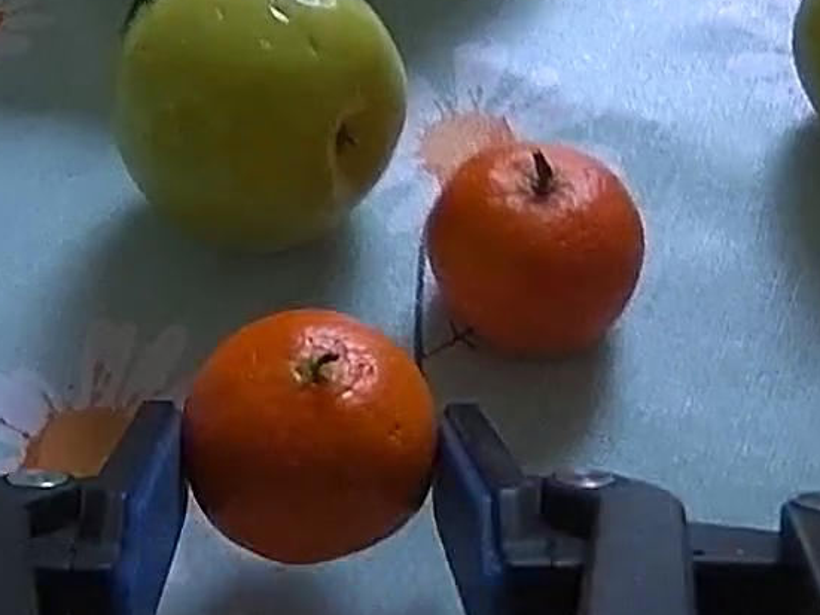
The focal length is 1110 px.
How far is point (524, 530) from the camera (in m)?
0.100
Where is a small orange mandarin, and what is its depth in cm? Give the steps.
Location: (311, 431)
Edges: (311, 308), (311, 565)
Size in the image = 565 - 308 = 257 px
True size ≈ 3.2 cm
Depth = focal length * true size / size in the image = 1110 * 3.2 / 257 = 13.8 cm
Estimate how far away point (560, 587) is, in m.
0.095
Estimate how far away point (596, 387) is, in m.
0.191
